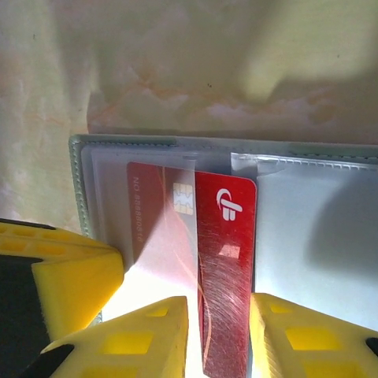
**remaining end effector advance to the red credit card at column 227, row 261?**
1.7 centimeters

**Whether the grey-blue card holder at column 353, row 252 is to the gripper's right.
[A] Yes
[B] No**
A

